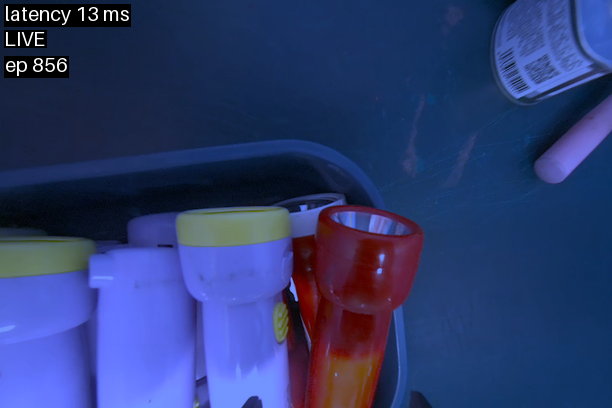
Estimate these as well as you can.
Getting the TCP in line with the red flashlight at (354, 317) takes 0.008 m to the right and 0.006 m up.
